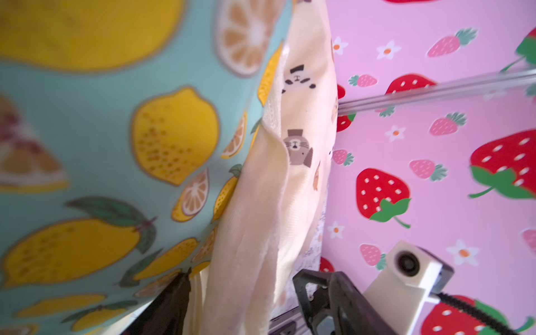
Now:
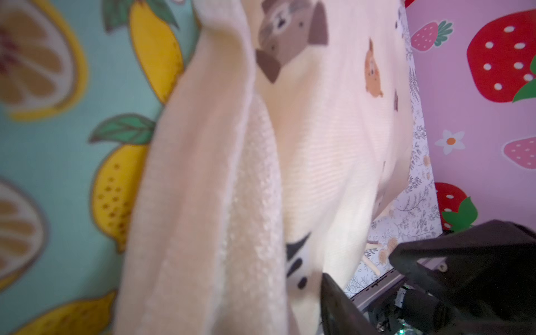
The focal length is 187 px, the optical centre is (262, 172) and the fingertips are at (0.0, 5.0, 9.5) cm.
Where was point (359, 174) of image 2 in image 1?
[301, 231]
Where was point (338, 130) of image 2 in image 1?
[302, 204]
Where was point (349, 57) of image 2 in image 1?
[312, 171]
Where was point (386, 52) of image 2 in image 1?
[323, 167]
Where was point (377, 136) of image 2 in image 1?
[311, 211]
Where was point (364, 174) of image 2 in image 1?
[303, 231]
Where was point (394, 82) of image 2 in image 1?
[322, 184]
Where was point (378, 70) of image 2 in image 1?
[318, 176]
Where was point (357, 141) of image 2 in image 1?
[305, 212]
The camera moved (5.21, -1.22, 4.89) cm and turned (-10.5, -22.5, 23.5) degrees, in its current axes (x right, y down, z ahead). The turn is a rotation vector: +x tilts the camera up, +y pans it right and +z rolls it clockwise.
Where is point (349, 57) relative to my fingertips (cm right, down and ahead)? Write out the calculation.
Match in image 1: (312, 171)
Lens distortion: small
Corrected for the turn = (312, 171) rotated by (10.5, 22.5, -23.5) degrees = (392, 90)
Shift in x = 392 - 349 = 43 px
Pixels from centre = 392 - 262 = 130 px
Depth = (focal length · move right - pixels from centre · move ahead) / shift = (187 · 5.21 - 130 · 4.89) / 43 = (974.27 - 635.7) / 43 = 338.57 / 43 = 7.9 cm
Right of the camera ≈ 3.7 cm
Down from the camera ≈ -4.6 cm
Offset = (right, down, depth) - fingertips = (3.7, -4.6, 7.9) - (0.0, 5.0, 9.5) = (3.7, -9.6, -1.6) cm
Is that point where the fingertips would close? no
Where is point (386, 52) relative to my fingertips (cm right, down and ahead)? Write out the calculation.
Match in image 1: (323, 167)
Lens distortion: small, but non-square pixels can throw off triangulation
Estimated depth ≈ 14.3 cm
Right of the camera ≈ 9.5 cm
Down from the camera ≈ -8.6 cm
Offset = (right, down, depth) - fingertips = (9.5, -8.6, 14.3) - (0.0, 5.0, 9.5) = (9.5, -13.6, 4.8) cm
Is that point where the fingertips would close? no
